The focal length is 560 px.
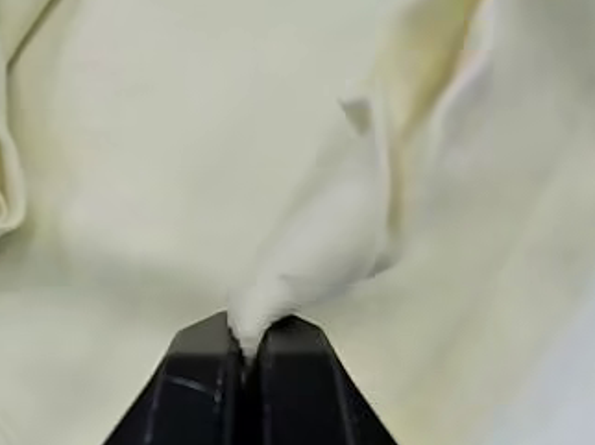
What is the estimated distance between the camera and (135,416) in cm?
6.4

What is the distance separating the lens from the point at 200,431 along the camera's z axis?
61 millimetres

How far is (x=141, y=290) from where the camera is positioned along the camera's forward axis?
0.175 m

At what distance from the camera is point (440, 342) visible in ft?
0.446

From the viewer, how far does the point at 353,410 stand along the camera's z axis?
0.067m

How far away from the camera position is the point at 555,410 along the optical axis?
0.462ft

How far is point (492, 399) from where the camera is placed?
138mm

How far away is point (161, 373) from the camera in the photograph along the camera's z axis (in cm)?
7.0
